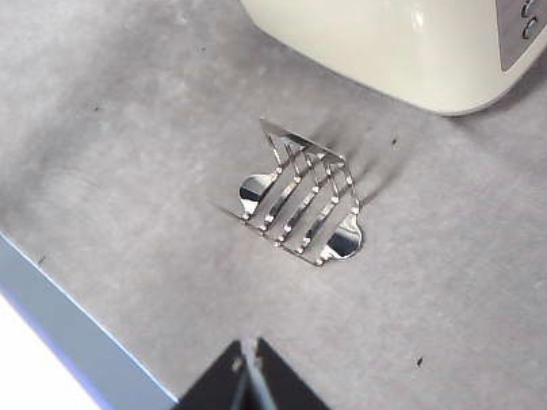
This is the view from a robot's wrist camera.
gripper translation to the toaster ... 10 cm to the right; 7 cm up; 25 cm forward
